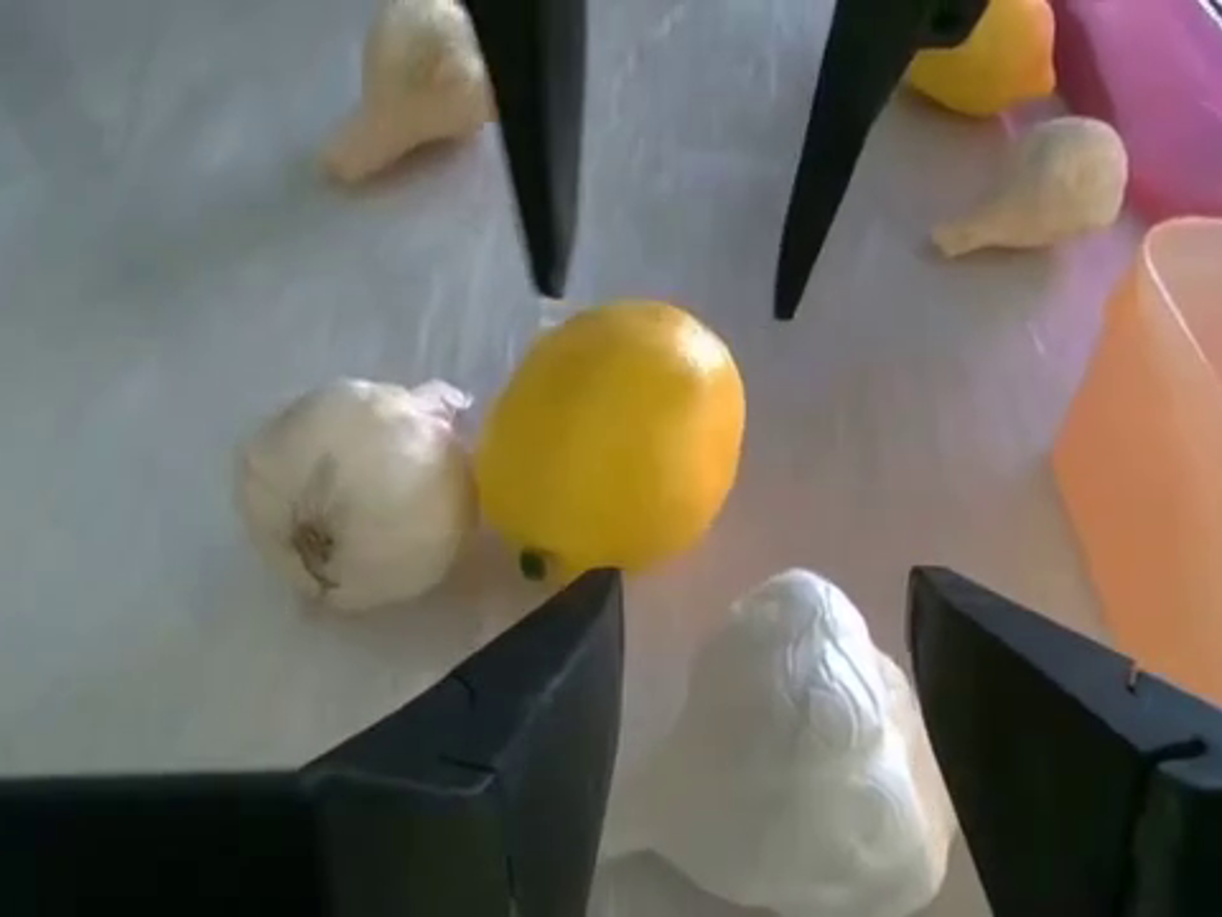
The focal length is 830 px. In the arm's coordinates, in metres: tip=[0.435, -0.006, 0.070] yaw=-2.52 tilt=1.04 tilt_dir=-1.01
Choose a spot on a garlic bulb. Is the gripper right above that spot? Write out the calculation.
Garlic bulb: at (813, 701)
Going straight down, the gripper lands at: (748, 694)
Offset right in the image ≈ 0.009 m
Offset up in the image ≈ -0.004 m
Image right, in the arm's axes = (cos(yaw), sin(yaw)) = (cos(-2.52), sin(-2.52)) = (-0.813, -0.582)
Image up, in the arm's axes = (-sin(yaw), cos(yaw)) = (0.582, -0.813)
Move = offset right * image right + offset up * image up = 0.009 * (-0.813, -0.582) + (-0.004) * (0.582, -0.813) = (-0.010, -0.002) m
Target = tip + move = (0.435, -0.006) + (-0.010, -0.002) = (0.425, -0.008) m
Length of the move = sqrt((-0.010)^2 + (-0.002)^2) = 0.010 m
Lined up (within 0.02 m)? 0.010 < 0.02, so yes
